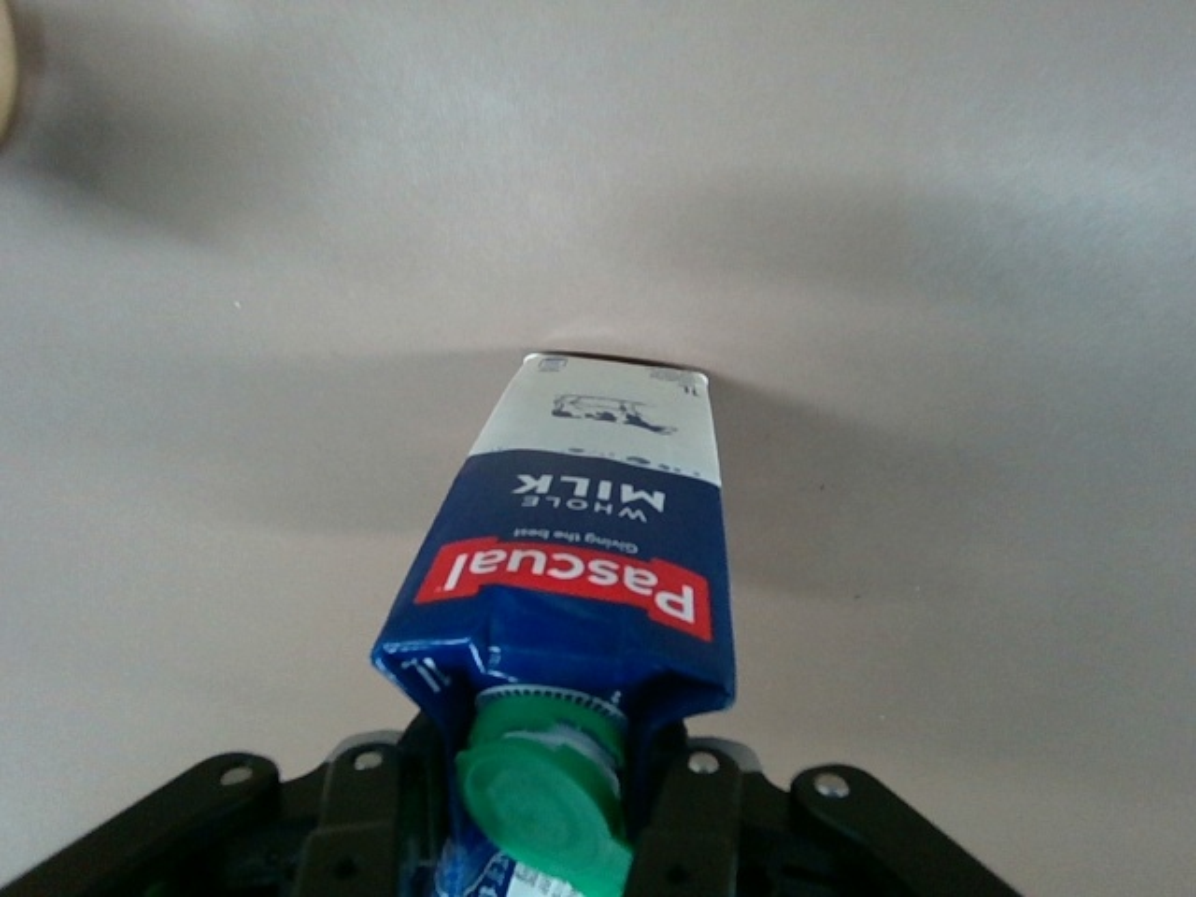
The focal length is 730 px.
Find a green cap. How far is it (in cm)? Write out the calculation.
Pixel: (541, 806)
Edge pixels: (463, 801), (619, 785)
Span in the image = √((619 − 463)² + (801 − 785)²) = 157 px
Physical span ≈ 2.7 cm
Distance = focal length × physical span ÷ span in the image = 730 × 2.7 ÷ 157 = 12.6 cm
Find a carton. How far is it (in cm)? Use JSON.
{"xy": [580, 561], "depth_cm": 13.7}
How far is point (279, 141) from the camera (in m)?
0.28
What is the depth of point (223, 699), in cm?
38.1
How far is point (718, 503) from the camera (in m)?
0.17
